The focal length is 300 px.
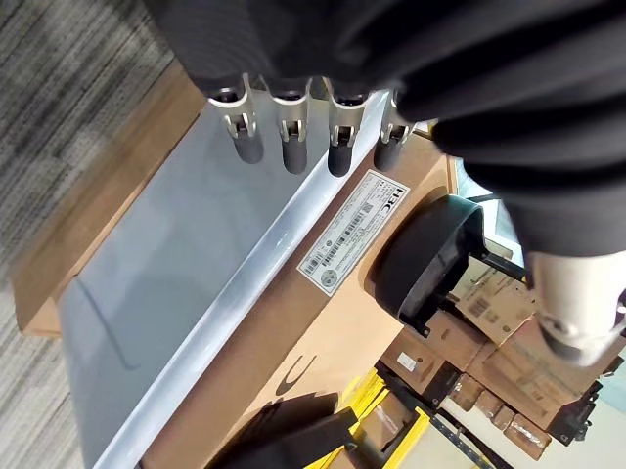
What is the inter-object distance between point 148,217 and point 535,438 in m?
1.825

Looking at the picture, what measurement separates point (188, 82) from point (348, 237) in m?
0.399

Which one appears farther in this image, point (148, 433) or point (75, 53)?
point (75, 53)

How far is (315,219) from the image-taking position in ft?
0.984

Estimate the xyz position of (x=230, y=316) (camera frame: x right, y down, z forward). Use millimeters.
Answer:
(-83, 60, 293)

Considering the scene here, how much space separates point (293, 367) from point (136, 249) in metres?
0.271

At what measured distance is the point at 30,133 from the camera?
468 mm

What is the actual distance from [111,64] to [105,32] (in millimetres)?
44

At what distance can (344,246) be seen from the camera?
293mm

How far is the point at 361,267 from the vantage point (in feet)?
0.952

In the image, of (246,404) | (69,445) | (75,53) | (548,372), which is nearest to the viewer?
(246,404)

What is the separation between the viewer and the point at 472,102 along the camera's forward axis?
0.180 ft

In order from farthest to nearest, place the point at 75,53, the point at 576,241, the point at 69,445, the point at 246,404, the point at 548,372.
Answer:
the point at 548,372 → the point at 69,445 → the point at 75,53 → the point at 246,404 → the point at 576,241

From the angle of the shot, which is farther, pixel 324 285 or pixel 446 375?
pixel 446 375

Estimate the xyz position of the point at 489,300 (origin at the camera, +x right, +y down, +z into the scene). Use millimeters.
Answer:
(801, 220, 1413)

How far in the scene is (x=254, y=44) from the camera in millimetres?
66

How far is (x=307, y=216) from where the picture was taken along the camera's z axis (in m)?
0.298

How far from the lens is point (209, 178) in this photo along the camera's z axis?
395 millimetres

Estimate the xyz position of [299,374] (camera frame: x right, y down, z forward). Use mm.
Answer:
(-18, 129, 324)

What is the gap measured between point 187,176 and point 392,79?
41.1 centimetres

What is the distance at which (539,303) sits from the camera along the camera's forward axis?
4.09 inches

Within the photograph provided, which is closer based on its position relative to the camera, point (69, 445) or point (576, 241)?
point (576, 241)

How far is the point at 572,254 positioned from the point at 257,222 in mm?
281
